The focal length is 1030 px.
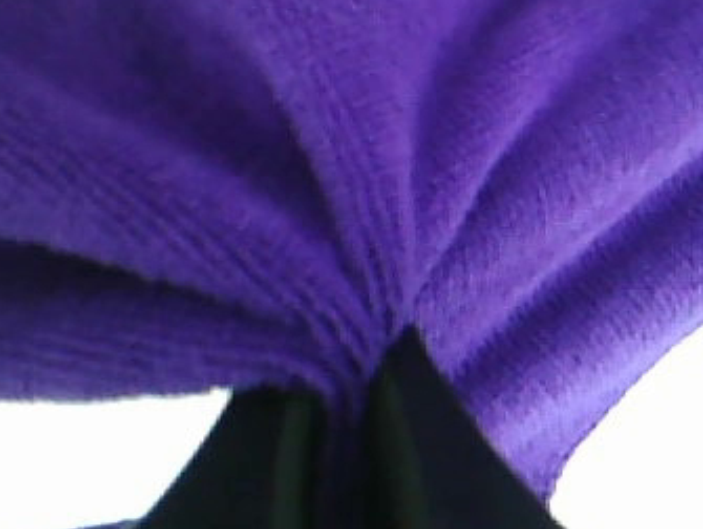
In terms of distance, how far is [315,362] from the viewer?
0.106 metres

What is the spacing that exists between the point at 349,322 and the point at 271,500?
0.090 ft

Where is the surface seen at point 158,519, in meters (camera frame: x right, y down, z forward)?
(-0.015, 0.019, 0.082)

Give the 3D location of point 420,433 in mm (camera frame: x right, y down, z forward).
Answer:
(6, 15, 94)

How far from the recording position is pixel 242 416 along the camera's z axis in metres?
0.097

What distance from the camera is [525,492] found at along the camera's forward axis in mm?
87

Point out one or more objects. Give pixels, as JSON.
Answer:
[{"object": "cloth", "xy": [336, 30]}]

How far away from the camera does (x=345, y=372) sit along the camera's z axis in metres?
0.108

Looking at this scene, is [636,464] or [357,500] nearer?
[357,500]

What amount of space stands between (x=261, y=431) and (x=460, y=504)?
20 mm

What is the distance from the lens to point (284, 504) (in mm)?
84

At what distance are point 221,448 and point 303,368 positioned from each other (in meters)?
0.017

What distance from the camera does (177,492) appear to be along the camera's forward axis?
0.280 ft

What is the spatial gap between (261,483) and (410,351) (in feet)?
0.097

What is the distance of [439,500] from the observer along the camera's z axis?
0.276ft

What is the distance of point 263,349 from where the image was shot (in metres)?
0.105
